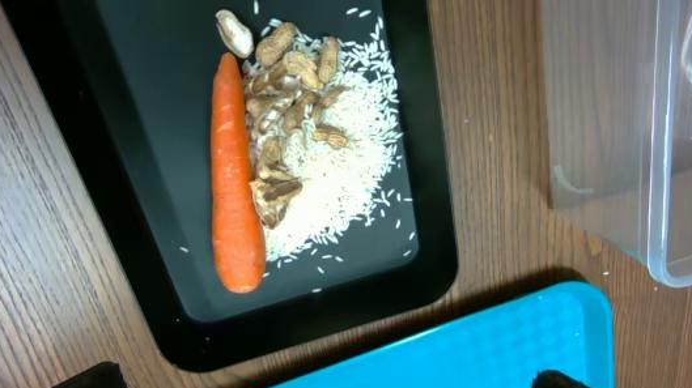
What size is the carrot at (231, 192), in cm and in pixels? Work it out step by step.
Actual size ≈ 12.4 cm
Edges: (217, 72), (244, 291)
Size in the image = √((244 − 217)² + (291 − 72)²) = 221 px
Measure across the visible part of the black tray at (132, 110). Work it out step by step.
Actual size ≈ 19.4 cm
Edges: (87, 187), (443, 141)
Size in the image = √((443 − 87)² + (187 − 141)²) = 359 px
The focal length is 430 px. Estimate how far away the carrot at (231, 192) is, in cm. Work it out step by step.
Depth = focal length × actual size ÷ size in the image = 430 × 12.4 ÷ 221 = 24.1 cm
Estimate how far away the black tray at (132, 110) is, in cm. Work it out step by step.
Depth = focal length × actual size ÷ size in the image = 430 × 19.4 ÷ 359 = 23.2 cm
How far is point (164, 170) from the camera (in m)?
0.25
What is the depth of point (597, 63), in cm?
22.2
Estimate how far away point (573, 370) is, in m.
0.38
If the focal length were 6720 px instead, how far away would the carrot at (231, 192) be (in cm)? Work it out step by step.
Depth = focal length × actual size ÷ size in the image = 6720 × 12.4 ÷ 221 = 377.0 cm
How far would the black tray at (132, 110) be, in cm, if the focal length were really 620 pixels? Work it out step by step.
Depth = focal length × actual size ÷ size in the image = 620 × 19.4 ÷ 359 = 33.5 cm
